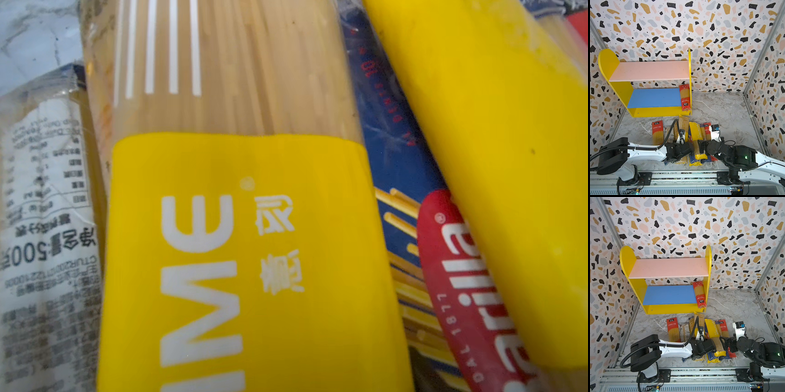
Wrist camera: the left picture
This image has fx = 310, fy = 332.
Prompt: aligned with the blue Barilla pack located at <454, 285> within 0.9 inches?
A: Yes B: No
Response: B

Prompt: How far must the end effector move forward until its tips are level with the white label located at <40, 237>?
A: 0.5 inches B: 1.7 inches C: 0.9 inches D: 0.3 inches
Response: B

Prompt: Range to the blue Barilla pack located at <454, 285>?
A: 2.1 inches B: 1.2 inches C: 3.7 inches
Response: C

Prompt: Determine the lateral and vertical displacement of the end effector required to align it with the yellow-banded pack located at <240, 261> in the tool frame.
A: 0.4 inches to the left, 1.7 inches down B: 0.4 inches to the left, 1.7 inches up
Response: B

